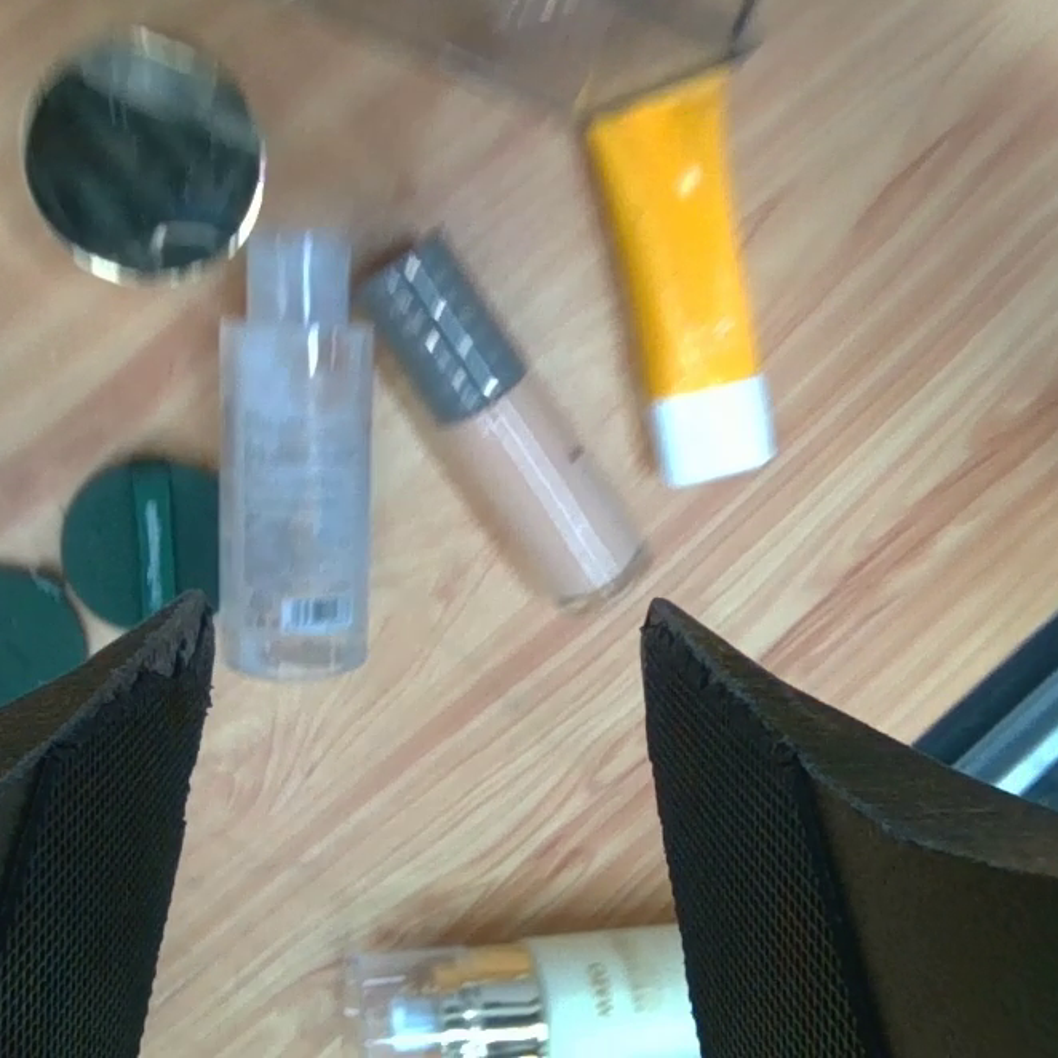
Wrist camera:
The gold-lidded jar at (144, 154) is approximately 5 centimeters in width.
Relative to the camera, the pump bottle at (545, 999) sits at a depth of 31 centimeters.
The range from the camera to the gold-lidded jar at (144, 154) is 24 centimeters.
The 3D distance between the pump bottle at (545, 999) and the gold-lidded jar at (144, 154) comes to 26 centimeters.
